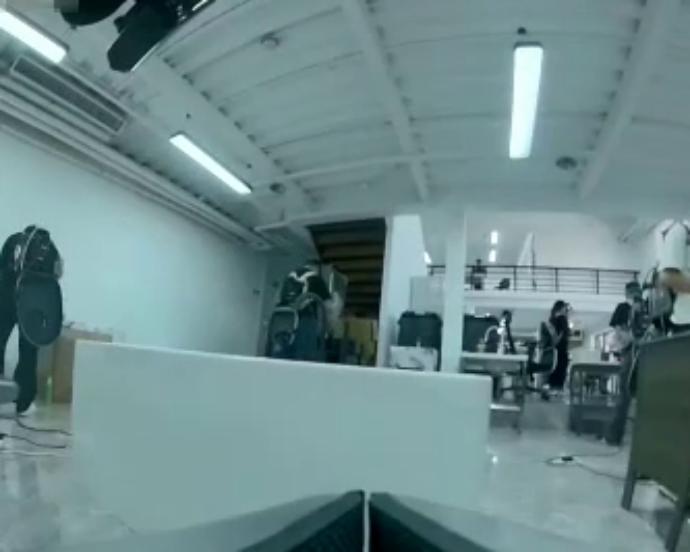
Operator: Depth to the spot at pixel column 226, row 260, please.
Robot: about 5.28 metres
Operator: Estimate, in the real 3D scene, the distance from the spot at pixel column 508, row 171 to the spot at pixel column 496, row 355.
Robot: about 2.19 metres
Operator: Can you tell how far the spot at pixel column 568, row 88 is from the camera?
Robot: about 2.18 metres
Operator: Depth estimate for the spot at pixel column 568, row 125, please.
Robot: about 2.56 metres
